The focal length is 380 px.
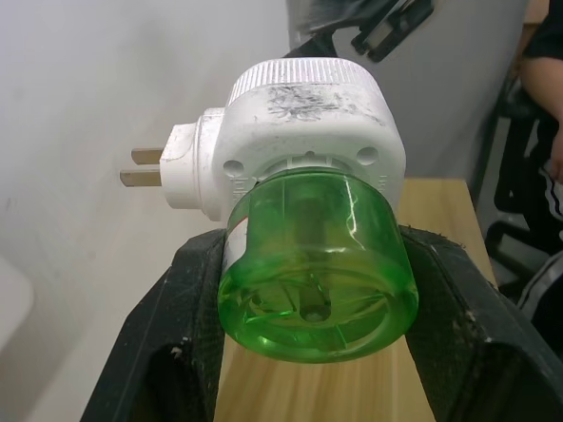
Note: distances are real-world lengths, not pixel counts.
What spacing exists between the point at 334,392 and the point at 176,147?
0.28 meters

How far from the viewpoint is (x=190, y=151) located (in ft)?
0.35

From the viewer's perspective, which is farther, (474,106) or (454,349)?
(474,106)

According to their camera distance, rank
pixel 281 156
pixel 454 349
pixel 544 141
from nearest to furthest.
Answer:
pixel 454 349
pixel 281 156
pixel 544 141

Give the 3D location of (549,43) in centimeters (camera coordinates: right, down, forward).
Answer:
(56.1, -35.2, 79.0)

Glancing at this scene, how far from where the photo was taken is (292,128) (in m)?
0.09

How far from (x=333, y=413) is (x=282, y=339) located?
0.26 metres

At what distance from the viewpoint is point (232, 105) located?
9.8 centimetres

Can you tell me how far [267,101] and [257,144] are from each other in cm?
1.2

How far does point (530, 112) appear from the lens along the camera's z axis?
2.738 feet

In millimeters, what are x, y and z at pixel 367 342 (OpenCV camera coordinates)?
(18, 28, 81)

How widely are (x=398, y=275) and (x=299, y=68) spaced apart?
0.06 meters

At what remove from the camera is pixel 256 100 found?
0.305 feet

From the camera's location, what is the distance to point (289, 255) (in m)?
0.07

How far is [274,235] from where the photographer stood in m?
0.07

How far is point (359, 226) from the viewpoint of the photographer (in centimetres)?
7.3

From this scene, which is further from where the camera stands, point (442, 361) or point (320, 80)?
point (320, 80)

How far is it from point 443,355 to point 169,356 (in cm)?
4.9

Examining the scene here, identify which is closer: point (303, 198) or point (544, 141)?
point (303, 198)

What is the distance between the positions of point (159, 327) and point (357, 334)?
0.04 metres

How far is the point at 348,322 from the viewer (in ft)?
0.26

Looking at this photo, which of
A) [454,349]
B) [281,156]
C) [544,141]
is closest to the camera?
[454,349]

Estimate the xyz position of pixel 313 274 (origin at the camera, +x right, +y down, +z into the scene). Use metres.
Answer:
(0.006, 0.012, 0.071)
